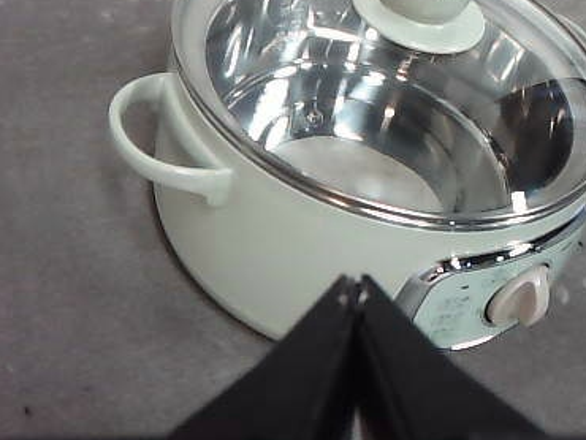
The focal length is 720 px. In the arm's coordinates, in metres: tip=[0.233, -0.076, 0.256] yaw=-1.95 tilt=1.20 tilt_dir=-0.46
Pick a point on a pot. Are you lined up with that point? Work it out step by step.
Pot: pixel (312, 233)
Going straight down, the gripper lands: below the image
Error right in the image ≈ 0.010 m
Error up in the image ≈ 0.129 m
Image right, in the arm's axes = (cos(yaw), sin(yaw)) = (cos(-1.95), sin(-1.95)) = (-0.370, -0.929)
Image up, in the arm's axes = (-sin(yaw), cos(yaw)) = (0.929, -0.370)
Move = error right × image right + error up × image up = 0.010 × (-0.370, -0.929) + 0.129 × (0.929, -0.370) = (0.116, -0.057) m
Goal = tip + move = (0.233, -0.076) + (0.116, -0.057) = (0.349, -0.133) m
Distance to move = √(0.116² + (-0.057)²) = 0.129 m
Lined up (within 0.02 m)? 0.129 ≥ 0.02, so no
